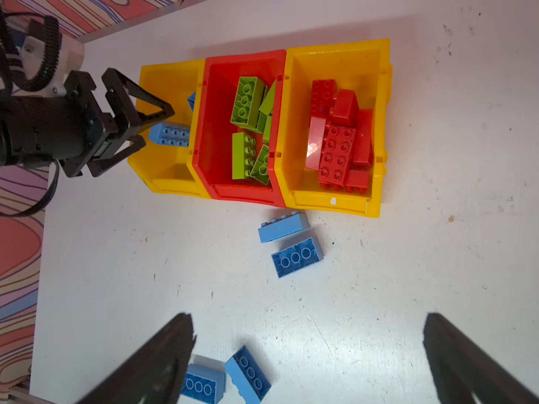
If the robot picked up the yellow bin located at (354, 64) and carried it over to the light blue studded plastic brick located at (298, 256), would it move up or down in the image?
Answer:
Down
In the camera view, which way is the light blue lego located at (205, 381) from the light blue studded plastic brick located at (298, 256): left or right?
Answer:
Left
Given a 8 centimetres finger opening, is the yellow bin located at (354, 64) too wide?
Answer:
Yes
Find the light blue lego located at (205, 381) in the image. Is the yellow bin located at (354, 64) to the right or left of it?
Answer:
Right
